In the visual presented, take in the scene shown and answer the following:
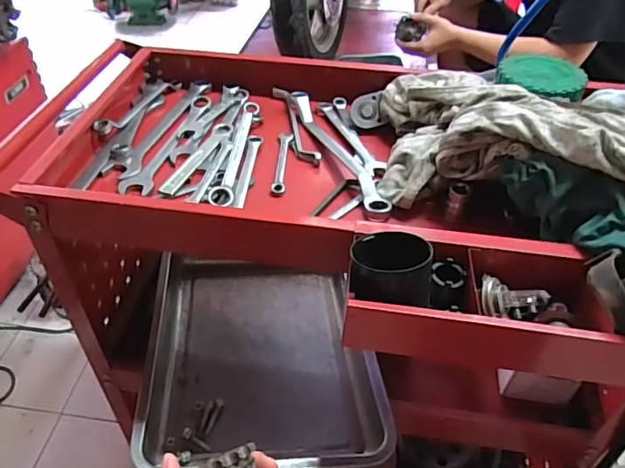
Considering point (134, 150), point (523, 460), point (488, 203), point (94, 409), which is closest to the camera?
point (488, 203)

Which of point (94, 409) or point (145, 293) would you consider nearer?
point (145, 293)

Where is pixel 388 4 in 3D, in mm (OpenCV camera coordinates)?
(269, -821, 1819)

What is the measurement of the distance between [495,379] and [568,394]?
0.09 metres

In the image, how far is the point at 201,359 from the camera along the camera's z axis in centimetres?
67.4

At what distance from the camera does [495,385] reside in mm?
717

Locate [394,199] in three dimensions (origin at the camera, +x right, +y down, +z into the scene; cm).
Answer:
(8.6, -3.7, 53.7)

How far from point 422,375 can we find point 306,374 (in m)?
0.18

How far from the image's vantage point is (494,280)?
441 millimetres

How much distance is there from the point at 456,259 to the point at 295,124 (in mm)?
304

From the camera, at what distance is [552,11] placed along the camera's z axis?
3.433 ft

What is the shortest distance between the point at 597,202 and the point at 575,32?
0.75 m

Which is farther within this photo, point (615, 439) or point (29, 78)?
point (29, 78)

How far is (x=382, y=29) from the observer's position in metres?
1.66

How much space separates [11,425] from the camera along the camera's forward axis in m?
0.99

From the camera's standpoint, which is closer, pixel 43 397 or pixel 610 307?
pixel 610 307

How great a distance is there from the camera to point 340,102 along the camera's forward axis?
0.69 metres

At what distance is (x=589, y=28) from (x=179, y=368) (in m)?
0.98

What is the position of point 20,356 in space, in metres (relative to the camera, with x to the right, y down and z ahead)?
(-0.657, 0.275, 1.109)

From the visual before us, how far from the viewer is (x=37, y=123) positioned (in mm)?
552

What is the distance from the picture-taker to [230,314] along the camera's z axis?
739 millimetres

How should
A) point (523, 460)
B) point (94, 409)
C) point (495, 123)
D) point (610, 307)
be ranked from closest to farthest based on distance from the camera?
point (610, 307) < point (495, 123) < point (523, 460) < point (94, 409)

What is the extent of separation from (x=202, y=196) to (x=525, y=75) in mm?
381
